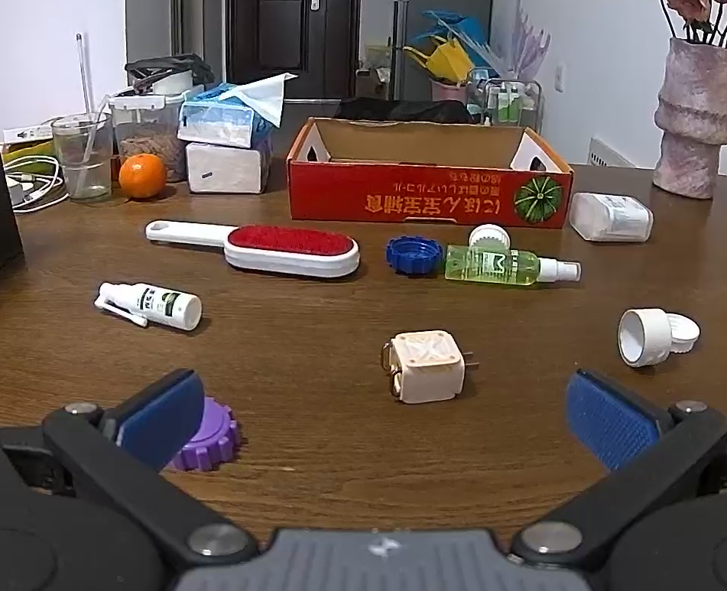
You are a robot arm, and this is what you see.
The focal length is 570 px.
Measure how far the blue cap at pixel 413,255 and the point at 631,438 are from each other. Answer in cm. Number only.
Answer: 43.6
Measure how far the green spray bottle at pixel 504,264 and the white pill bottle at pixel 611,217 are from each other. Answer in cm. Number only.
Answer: 17.7
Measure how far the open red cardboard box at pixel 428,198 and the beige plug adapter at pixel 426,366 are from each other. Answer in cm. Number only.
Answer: 30.6
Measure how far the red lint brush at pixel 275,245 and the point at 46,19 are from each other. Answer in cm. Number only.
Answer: 283.8
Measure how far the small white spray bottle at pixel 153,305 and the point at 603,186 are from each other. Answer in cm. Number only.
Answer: 65.7
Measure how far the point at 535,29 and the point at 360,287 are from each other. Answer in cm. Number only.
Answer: 218.2
